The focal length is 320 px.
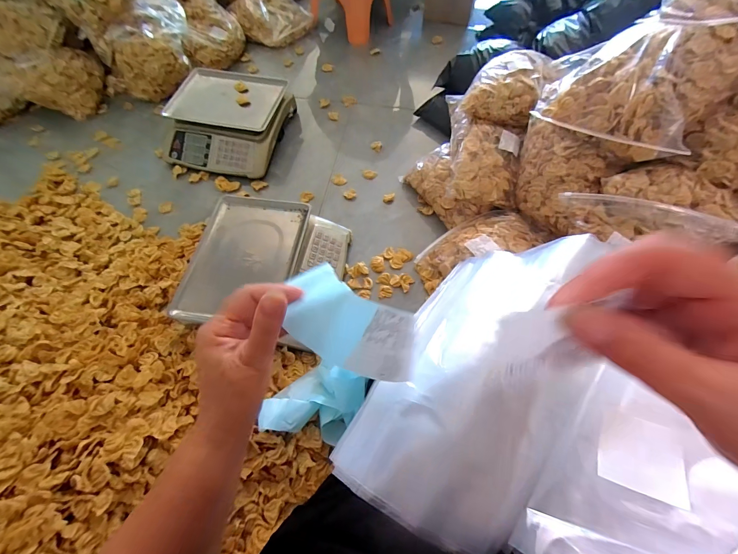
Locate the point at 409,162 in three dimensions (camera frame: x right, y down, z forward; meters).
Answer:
(0.125, -0.356, 1.008)

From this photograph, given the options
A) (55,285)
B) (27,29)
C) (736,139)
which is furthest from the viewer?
(27,29)

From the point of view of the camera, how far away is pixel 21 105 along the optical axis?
1.13 metres

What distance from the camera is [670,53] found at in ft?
1.97

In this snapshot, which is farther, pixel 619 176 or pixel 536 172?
pixel 536 172

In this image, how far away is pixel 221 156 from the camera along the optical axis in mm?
1001

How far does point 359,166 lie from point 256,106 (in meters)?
0.38

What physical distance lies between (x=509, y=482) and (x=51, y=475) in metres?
0.70

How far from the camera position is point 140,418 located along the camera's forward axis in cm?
62.9

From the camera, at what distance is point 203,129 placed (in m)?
1.01

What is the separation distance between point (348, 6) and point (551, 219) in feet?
3.77

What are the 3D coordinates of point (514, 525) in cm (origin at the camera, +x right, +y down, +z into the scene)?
(12.4, 21.2, 27.7)

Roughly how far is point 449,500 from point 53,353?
849 mm

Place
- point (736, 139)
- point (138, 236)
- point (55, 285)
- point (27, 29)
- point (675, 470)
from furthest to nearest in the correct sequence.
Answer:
point (27, 29)
point (138, 236)
point (55, 285)
point (736, 139)
point (675, 470)

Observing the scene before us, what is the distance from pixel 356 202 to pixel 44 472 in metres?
0.86

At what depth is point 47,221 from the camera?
933 millimetres

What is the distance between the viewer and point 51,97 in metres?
1.07

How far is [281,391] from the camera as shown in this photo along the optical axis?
27.20 inches

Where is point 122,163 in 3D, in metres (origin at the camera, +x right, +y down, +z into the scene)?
(-0.799, -0.369, 1.052)

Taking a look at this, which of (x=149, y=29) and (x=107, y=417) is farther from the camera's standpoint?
(x=149, y=29)

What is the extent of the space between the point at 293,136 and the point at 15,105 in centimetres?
97.0

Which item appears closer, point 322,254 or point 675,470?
point 675,470

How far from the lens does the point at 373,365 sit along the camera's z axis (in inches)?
10.33
